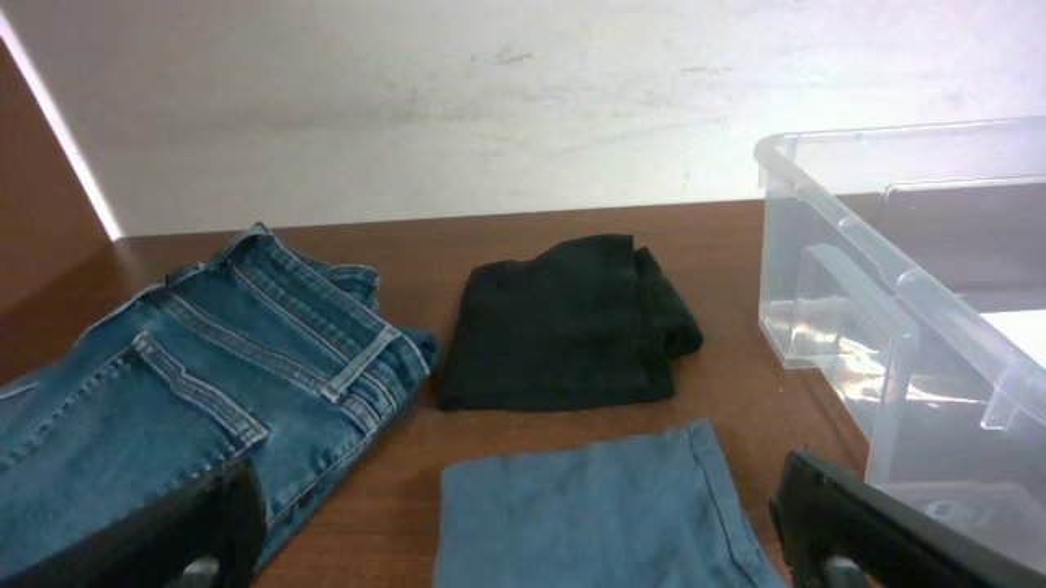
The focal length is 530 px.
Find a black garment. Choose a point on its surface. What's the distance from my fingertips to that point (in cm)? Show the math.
Where the fingertips would meet: pixel (520, 483), depth ≈ 9.5 cm
Black garment: pixel (576, 320), depth ≈ 40.1 cm
Ahead = object depth − fingertip depth = 40.1 − 9.5 = 30.6 cm
Right of the fingertips ≈ 3.9 cm
Down from the fingertips ≈ -1.5 cm
Straight-line distance = √(ahead² + right² + down²) = √(30.6² + 3.9² + (-1.5)²) = 30.9 cm
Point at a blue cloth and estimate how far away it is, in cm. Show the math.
Location: (615, 513)
Opposite edges: (443, 504), (739, 504)
Apparent size = 739 − 443 = 296 px
Physical size ≈ 13.3 cm
Depth = focal length × physical size / apparent size = 530 × 13.3 / 296 = 23.8 cm
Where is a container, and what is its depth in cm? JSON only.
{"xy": [902, 285], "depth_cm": 21.4}
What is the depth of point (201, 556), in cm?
7.8
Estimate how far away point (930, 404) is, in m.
0.223
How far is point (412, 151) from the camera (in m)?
0.598
